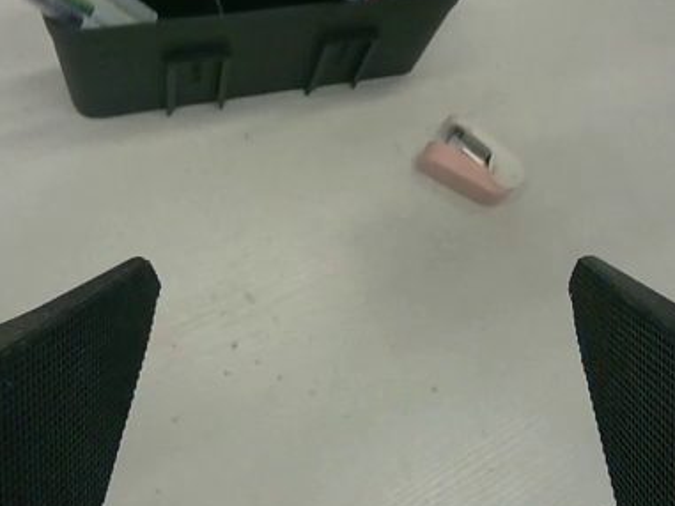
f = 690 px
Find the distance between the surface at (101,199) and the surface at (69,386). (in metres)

It comes to 0.32 metres.

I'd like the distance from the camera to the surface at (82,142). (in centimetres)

I'd estimate 42 centimetres.

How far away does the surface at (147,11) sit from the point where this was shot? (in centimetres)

About 39 centimetres.

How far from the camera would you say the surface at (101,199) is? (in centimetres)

Roughly 42 centimetres from the viewpoint.

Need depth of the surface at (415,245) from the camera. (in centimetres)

45 centimetres from the camera.

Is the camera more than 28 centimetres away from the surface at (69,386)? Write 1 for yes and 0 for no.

0

